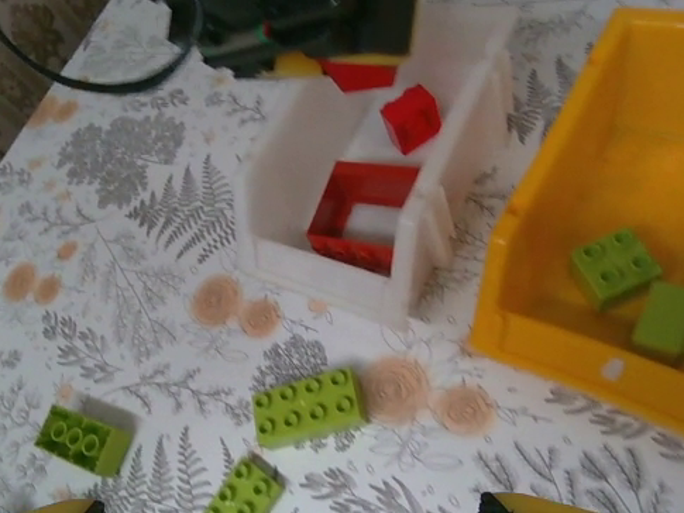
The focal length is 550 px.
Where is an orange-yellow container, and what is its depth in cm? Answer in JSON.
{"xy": [535, 299], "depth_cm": 30.5}
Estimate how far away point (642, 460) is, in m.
0.260
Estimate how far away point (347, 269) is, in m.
0.312
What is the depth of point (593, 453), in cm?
26.9
